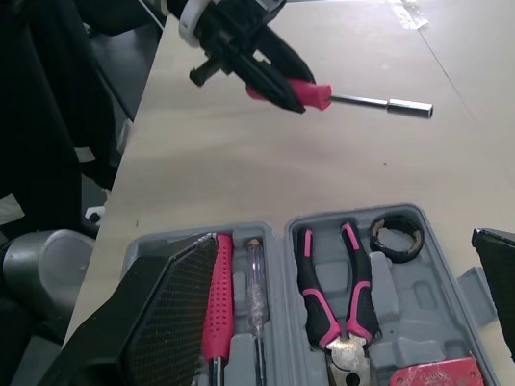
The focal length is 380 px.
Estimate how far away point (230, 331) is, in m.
0.259
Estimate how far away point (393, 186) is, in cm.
38.7
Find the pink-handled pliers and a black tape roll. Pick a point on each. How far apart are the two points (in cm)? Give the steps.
Pink-handled pliers: pixel (351, 382), depth ~ 23.4 cm
Black tape roll: pixel (400, 223), depth ~ 31.7 cm
Difference in the image plane ~ 10.8 cm
Depth difference = 31.7 - 23.4 = 8.3 cm
Distance = sqrt(difference in the image plane**2 + depth difference**2) = sqrt(10.8**2 + 8.3**2) = 13.6 cm
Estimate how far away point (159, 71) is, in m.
0.552
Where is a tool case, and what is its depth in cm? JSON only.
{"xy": [430, 312], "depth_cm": 27.3}
